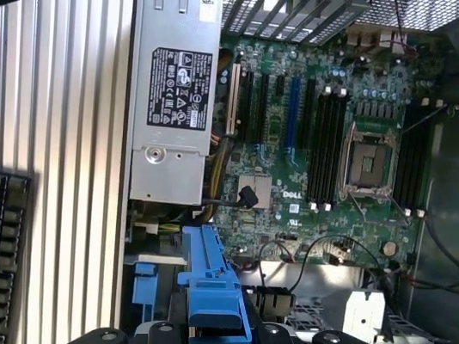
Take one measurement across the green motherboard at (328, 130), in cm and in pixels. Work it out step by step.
Physical span ≈ 25.7 cm
Edge pixels: (324, 235), (333, 43)
Apparent span = sqrt((333 - 324)^2 + (235 - 43)^2) = 192 px
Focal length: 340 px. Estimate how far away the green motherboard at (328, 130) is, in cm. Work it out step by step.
Distance = focal length * physical span / apparent span = 340 * 25.7 / 192 = 45.5 cm
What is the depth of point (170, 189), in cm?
30.1
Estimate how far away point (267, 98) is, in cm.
43.3
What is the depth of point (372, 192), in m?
0.465
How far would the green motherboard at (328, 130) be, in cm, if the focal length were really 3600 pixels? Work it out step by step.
Distance = focal length * physical span / apparent span = 3600 * 25.7 / 192 = 481.9 cm
